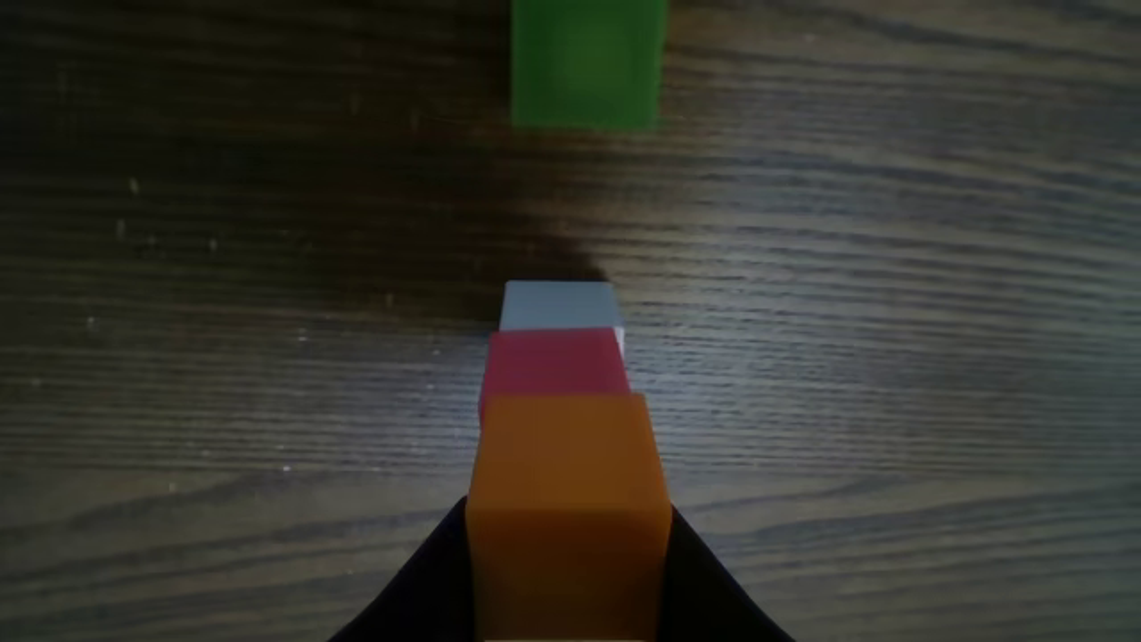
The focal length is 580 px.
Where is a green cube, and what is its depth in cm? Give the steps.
Location: (589, 43)
Opposite edges: (512, 65), (660, 65)
Span in pixels = 660 - 512 = 148 px
Actual span ≈ 2.5 cm
Depth = focal length × actual span / span in pixels = 580 × 2.5 / 148 = 9.8 cm
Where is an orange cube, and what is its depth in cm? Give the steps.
Location: (567, 500)
Opposite edges: (466, 517), (671, 517)
Span in pixels = 671 - 466 = 205 px
Actual span ≈ 2.7 cm
Depth = focal length × actual span / span in pixels = 580 × 2.7 / 205 = 7.6 cm
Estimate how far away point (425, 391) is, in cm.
15.2
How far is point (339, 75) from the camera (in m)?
0.121
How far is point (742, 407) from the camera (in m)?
0.159
